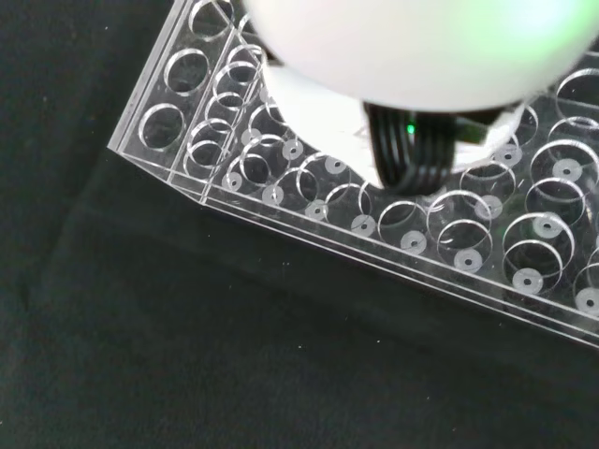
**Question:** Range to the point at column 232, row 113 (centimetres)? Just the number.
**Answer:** 27.8

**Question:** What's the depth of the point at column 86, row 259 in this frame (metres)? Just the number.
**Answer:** 0.297

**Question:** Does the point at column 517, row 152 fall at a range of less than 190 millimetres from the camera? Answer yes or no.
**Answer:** No.

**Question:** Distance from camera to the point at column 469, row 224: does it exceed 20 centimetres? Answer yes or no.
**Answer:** Yes.

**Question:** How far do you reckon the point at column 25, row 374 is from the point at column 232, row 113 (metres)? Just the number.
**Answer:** 0.168

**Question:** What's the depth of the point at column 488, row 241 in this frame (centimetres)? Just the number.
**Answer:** 23.5

